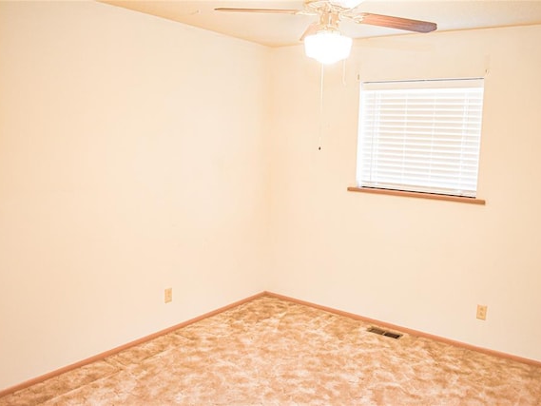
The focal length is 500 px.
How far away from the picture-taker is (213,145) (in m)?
3.91

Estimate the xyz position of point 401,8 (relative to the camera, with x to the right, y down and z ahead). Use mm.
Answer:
(737, -1094, 2777)

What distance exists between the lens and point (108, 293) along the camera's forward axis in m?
3.27

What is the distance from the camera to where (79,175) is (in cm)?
301

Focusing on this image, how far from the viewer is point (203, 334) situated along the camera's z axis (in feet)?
12.1

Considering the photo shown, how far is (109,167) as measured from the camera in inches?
125

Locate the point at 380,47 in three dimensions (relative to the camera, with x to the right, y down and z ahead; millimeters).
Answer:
(831, -1174, 3729)

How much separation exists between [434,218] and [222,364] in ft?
5.97

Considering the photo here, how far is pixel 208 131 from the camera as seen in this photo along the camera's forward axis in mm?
3850

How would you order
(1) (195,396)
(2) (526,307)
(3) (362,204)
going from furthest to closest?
(3) (362,204)
(2) (526,307)
(1) (195,396)

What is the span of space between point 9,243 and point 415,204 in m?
2.69

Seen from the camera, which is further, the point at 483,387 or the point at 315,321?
the point at 315,321

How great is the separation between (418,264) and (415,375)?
35.2 inches

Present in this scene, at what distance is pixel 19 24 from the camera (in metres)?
2.64

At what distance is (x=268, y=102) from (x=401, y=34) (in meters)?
1.30

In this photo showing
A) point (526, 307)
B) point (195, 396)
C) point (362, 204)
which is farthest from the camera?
point (362, 204)

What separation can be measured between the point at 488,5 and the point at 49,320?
10.1 ft

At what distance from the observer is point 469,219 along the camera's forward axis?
3.48m

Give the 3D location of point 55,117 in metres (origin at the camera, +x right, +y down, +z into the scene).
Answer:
(-1.23, -0.49, 2.86)

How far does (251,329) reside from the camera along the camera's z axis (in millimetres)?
3794

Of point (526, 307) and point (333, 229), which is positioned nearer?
point (526, 307)

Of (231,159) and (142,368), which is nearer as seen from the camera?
(142,368)

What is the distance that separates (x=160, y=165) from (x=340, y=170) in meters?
1.46
